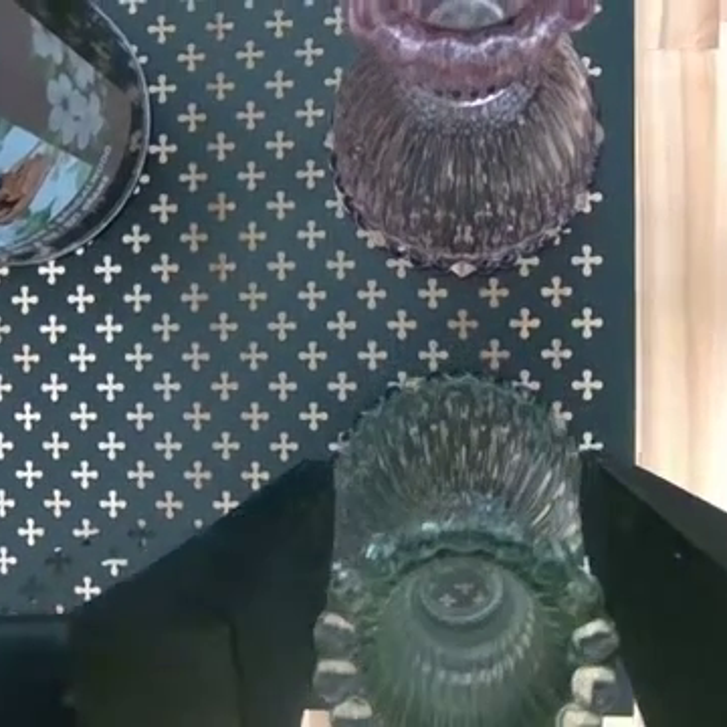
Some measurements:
- forward TCP travel left to the pinkish cup near (465, 126): 3 centimetres
- jaw alignment to the pinkish cup near (465, 126): 0 centimetres to the right / 6 centimetres up
- fingertip-to-greenish cup near (457, 530) distance: 2 centimetres
